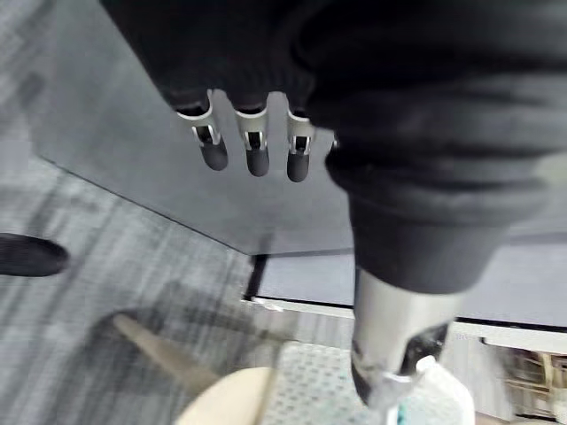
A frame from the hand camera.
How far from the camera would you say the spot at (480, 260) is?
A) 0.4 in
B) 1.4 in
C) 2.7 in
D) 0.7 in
C
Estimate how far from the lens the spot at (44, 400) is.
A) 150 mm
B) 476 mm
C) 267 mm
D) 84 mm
B
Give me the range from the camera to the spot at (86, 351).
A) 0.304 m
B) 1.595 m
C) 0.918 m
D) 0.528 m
D
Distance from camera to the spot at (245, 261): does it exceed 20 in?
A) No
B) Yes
B
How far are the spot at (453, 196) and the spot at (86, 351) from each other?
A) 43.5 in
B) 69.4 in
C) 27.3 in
C
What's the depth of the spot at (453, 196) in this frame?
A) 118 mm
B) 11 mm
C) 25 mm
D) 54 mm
D
